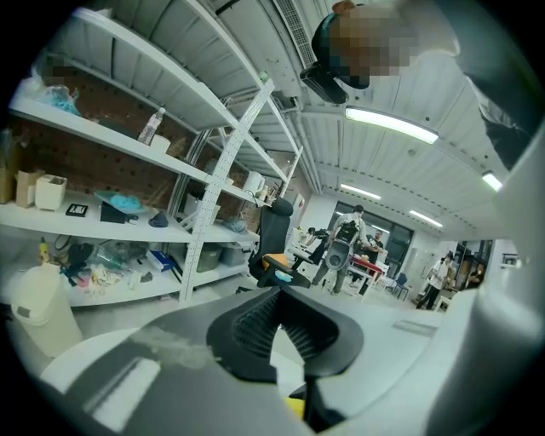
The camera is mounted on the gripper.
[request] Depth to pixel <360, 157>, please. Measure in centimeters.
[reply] 230.8
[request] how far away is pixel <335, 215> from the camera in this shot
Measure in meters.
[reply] 4.487
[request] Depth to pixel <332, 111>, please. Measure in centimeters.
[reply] 146.0
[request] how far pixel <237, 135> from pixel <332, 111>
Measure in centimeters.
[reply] 165.6
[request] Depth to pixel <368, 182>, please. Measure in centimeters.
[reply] 276.4
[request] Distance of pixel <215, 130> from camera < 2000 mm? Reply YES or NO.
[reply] YES.
